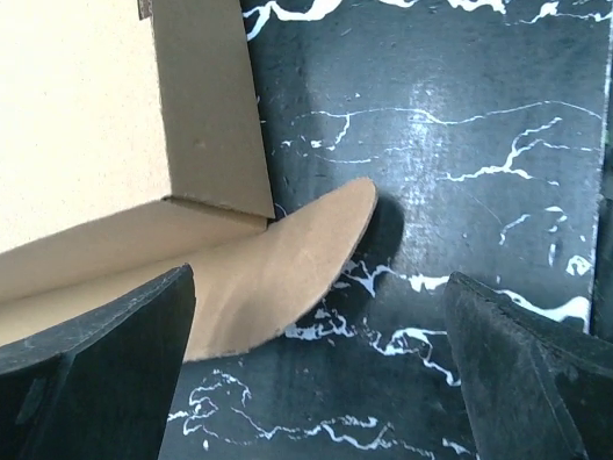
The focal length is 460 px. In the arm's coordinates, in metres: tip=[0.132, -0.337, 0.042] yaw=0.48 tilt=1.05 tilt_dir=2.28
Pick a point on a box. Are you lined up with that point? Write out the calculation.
Box: pixel (113, 148)
Where the gripper would land if it went straight down: (317, 283)
Error right in the image ~ -0.057 m
Error up in the image ~ 0.042 m
Image right, in the arm's axes = (cos(yaw), sin(yaw)) = (cos(0.48), sin(0.48)) = (0.887, 0.462)
Image up, in the arm's axes = (-sin(yaw), cos(yaw)) = (-0.462, 0.887)
Move = error right * image right + error up * image up = -0.057 * (0.887, 0.462) + 0.042 * (-0.462, 0.887) = (-0.070, 0.011) m
Goal = tip + move = (0.132, -0.337) + (-0.070, 0.011) = (0.062, -0.326) m
Length of the move = sqrt((-0.070)**2 + 0.011**2) = 0.071 m
Lined up (within 0.02 m)? 0.071 >= 0.02, so no
